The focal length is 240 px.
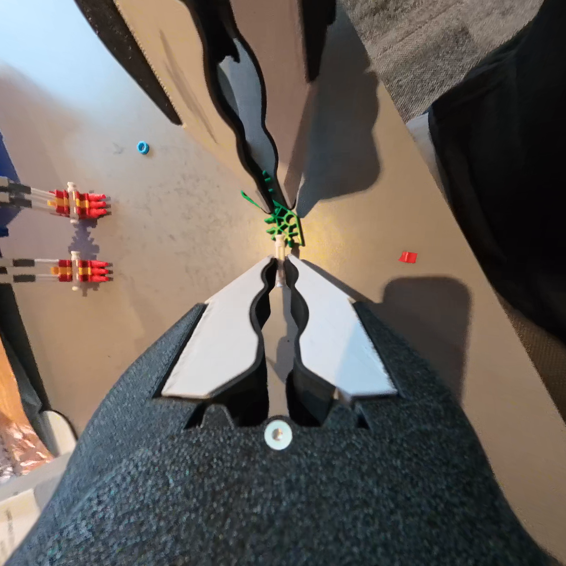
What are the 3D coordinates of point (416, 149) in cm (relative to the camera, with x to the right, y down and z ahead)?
(8.3, -8.3, 14.7)

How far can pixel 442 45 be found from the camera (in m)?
0.754

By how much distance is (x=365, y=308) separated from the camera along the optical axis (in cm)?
9.3

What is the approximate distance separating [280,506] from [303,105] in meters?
0.131

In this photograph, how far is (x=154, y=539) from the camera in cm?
3.8

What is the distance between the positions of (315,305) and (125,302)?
7.59 inches

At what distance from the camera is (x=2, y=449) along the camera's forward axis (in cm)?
25.5

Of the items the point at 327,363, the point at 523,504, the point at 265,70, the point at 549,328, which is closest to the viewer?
the point at 327,363

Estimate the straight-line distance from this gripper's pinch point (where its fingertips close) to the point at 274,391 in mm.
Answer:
101

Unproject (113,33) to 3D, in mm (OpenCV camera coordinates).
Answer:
(-64, -95, 90)

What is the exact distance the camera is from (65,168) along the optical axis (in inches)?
8.73

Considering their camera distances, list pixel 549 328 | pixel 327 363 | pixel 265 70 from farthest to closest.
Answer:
pixel 549 328 → pixel 265 70 → pixel 327 363

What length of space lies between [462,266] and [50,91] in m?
0.374

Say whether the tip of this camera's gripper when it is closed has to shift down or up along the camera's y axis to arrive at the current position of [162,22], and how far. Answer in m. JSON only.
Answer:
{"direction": "up", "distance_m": 0.080}

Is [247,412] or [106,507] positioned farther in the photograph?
[247,412]

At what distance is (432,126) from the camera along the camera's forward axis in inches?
9.37

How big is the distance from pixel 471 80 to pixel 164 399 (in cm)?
31.3

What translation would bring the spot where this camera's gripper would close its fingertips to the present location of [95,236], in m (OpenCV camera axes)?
(-0.171, -0.027, 0.065)

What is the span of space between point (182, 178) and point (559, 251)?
27.5 centimetres

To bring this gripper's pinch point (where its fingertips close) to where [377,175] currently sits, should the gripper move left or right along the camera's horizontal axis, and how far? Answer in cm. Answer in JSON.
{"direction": "right", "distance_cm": 6.1}

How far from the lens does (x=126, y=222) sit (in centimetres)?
20.7

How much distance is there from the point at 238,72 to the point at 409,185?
0.483ft

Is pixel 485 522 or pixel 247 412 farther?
pixel 247 412

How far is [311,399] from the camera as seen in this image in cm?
7.4

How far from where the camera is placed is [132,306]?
210mm

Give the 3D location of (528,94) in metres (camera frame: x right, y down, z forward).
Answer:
(0.163, -0.125, 0.158)

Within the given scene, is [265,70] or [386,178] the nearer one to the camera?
[265,70]
